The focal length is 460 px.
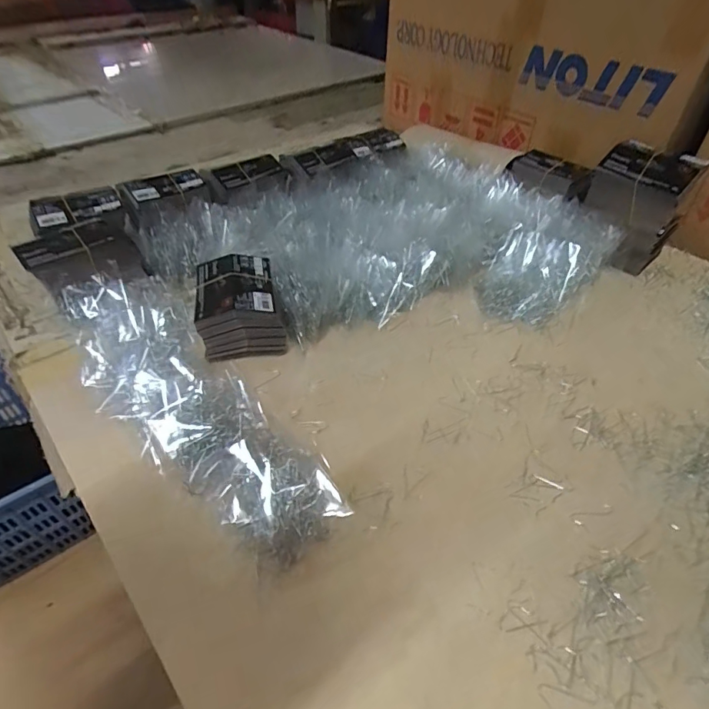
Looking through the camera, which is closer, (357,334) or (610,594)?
(610,594)

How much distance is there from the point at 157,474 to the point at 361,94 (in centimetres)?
102.9

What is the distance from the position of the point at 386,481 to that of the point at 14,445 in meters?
1.125

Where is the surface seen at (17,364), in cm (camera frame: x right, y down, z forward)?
(-34.2, 1.1, 46.9)

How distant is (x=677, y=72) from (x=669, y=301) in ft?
0.927

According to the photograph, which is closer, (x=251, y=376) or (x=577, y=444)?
(x=577, y=444)

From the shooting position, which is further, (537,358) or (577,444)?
(537,358)

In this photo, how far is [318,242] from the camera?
0.558 m

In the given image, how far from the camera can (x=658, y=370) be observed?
480 mm

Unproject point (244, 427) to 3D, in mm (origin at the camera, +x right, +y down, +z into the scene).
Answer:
(-92, 62, 387)

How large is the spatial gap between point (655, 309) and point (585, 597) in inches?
15.29

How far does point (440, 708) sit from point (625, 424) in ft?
0.975

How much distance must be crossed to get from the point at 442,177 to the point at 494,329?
0.947ft

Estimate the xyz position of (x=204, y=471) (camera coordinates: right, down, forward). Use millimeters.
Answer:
(-120, 94, 367)

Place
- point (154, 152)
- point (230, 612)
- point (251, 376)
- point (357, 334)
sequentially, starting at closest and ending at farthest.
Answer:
point (230, 612) < point (251, 376) < point (357, 334) < point (154, 152)

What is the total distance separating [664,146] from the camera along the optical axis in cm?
63.9

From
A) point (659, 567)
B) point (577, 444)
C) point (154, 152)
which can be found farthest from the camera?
point (154, 152)

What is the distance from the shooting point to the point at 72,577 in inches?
37.81

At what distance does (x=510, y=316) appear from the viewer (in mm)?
536

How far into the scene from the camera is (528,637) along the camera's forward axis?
0.296 meters

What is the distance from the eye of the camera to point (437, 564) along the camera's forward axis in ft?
1.081

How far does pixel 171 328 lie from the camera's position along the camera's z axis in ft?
1.588

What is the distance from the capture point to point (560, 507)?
14.34 inches
